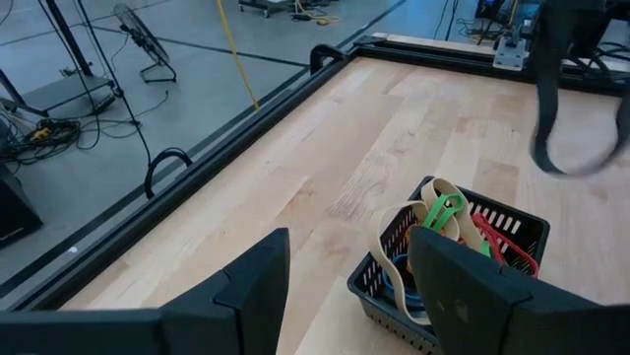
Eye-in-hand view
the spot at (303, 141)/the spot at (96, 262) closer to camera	The spot at (96, 262)
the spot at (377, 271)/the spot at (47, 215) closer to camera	The spot at (377, 271)
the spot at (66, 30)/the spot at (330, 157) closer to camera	The spot at (330, 157)
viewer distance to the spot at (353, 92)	56.9 cm
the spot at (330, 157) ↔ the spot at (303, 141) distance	5.4 cm
